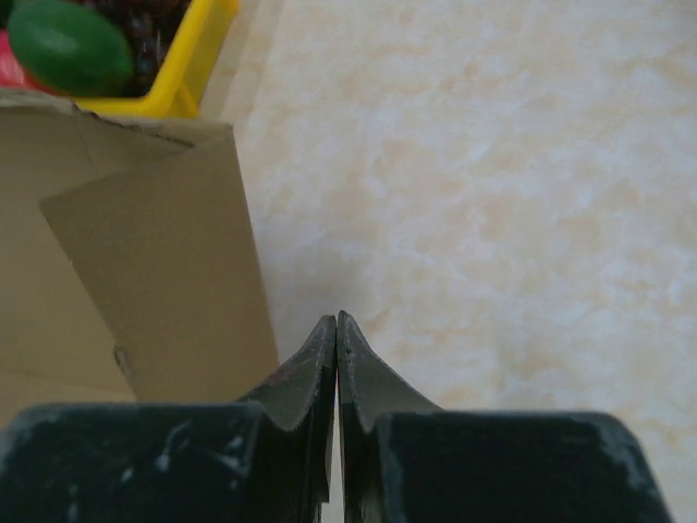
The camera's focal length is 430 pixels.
If this photo were rotated a quarter turn anticlockwise, which part would the cardboard box at x=132, y=289 end up in, bottom or top?
Answer: bottom
Measuring x from the photo's centre, increasing to the left, is the green fruit at x=63, y=43's horizontal error positive or negative?
Answer: positive
